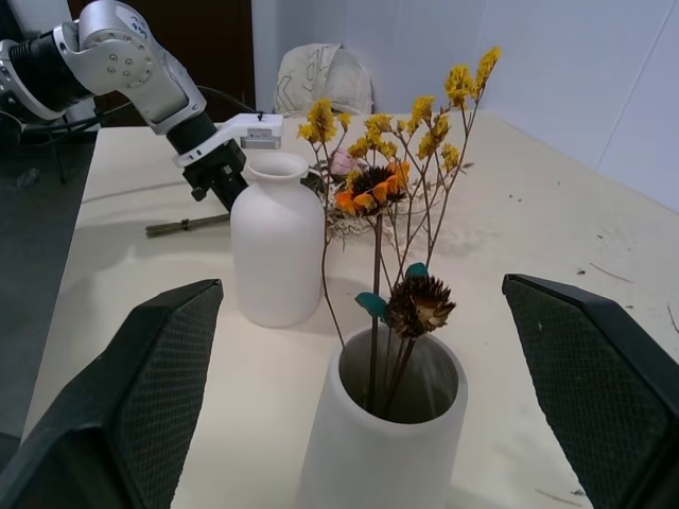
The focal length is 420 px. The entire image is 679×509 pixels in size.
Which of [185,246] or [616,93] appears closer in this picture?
[185,246]

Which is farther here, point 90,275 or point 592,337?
point 90,275

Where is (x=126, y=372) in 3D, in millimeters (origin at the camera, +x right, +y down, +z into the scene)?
(-30, 18, 61)

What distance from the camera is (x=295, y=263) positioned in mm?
333

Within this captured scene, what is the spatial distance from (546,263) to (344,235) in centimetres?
23.7

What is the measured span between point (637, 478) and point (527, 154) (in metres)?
0.79

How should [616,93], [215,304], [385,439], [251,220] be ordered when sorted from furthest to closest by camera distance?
[616,93], [251,220], [385,439], [215,304]

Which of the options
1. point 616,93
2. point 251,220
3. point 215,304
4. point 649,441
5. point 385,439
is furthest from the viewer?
point 616,93

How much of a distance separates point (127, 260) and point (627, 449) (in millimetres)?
453

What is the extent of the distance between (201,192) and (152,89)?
108 millimetres

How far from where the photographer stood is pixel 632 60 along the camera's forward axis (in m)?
0.64

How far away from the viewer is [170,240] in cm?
46.4

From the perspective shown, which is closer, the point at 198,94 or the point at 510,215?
the point at 198,94

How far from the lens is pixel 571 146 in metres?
0.75

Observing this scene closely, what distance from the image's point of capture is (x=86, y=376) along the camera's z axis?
0.06 m

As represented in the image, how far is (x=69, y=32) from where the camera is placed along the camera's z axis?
331 millimetres

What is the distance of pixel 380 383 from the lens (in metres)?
0.20

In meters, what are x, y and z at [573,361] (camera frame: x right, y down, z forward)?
(0.044, 0.019, 0.075)

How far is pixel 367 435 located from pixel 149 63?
340 millimetres

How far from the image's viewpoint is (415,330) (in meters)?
0.17

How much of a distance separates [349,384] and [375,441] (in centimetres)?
3.5

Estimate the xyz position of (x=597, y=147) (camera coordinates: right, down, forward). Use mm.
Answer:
(453, -182, 710)

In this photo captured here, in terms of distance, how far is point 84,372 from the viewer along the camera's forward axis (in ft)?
0.20
